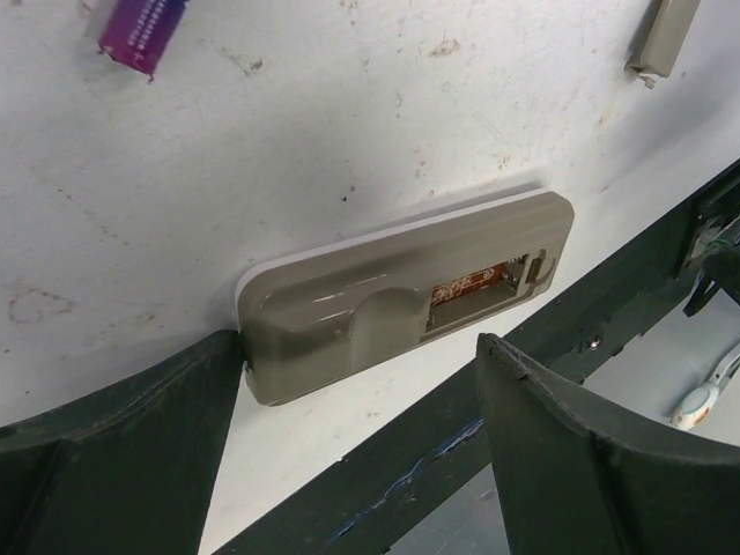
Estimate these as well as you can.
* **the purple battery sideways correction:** left by 0.04 m
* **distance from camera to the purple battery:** 0.09 m
